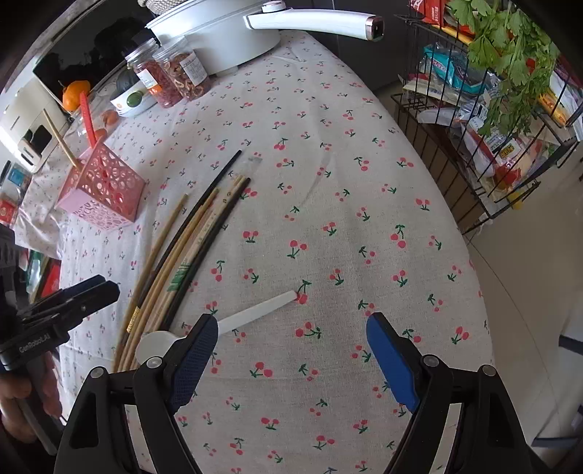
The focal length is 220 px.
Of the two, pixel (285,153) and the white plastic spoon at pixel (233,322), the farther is pixel (285,153).
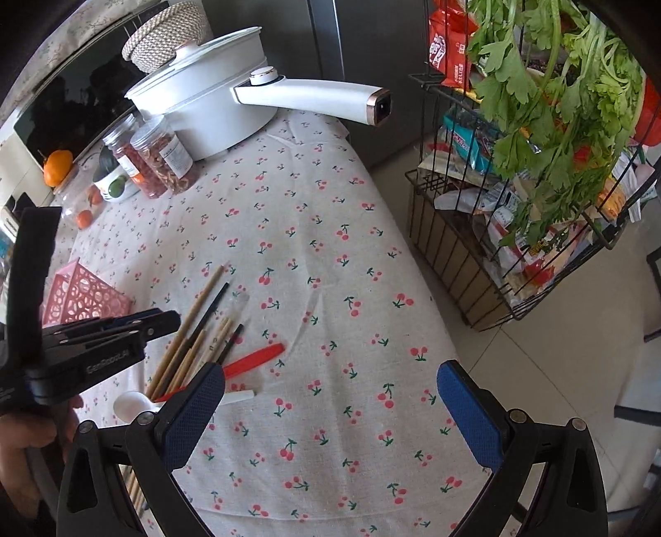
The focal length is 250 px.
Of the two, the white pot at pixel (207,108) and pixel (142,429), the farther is the white pot at pixel (207,108).
